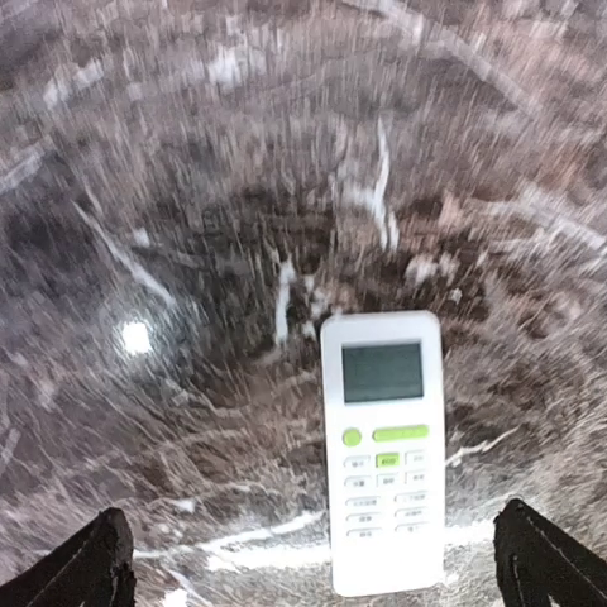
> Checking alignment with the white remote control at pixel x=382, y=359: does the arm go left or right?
Right
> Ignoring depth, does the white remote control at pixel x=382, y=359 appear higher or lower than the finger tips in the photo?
Higher
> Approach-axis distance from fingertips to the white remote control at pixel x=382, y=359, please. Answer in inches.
4.0 inches
